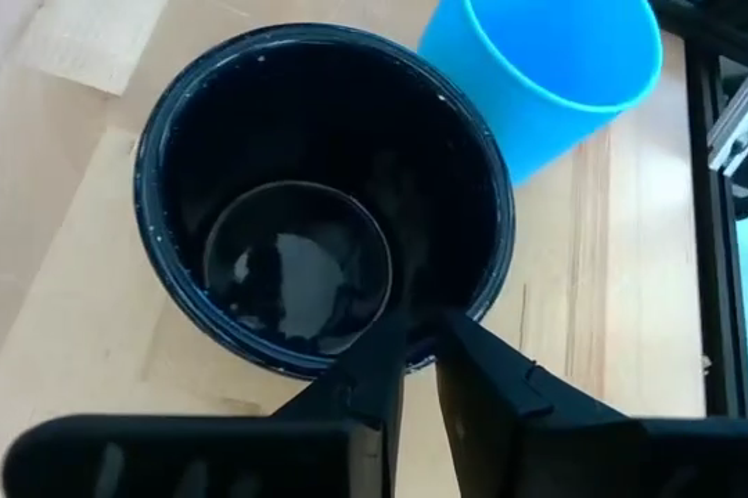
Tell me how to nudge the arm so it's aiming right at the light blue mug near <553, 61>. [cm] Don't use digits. right by seven centimetres, then up by seven centimetres
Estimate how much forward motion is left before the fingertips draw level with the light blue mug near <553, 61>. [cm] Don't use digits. twelve centimetres
